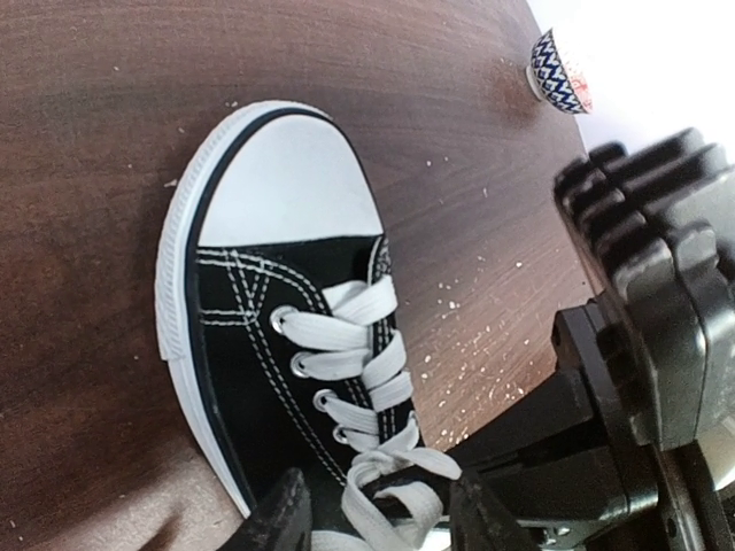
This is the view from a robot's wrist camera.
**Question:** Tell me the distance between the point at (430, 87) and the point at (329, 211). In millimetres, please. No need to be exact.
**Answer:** 181 mm

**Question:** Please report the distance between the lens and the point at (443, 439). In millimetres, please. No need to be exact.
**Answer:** 220 mm

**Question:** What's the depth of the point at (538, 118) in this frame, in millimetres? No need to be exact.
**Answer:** 398 mm

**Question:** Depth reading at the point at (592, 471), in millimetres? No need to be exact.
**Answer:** 80 mm

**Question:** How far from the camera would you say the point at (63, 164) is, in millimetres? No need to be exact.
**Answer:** 100 mm

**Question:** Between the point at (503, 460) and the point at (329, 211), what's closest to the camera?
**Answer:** the point at (503, 460)

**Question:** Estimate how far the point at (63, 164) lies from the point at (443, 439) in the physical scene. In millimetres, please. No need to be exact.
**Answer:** 235 mm

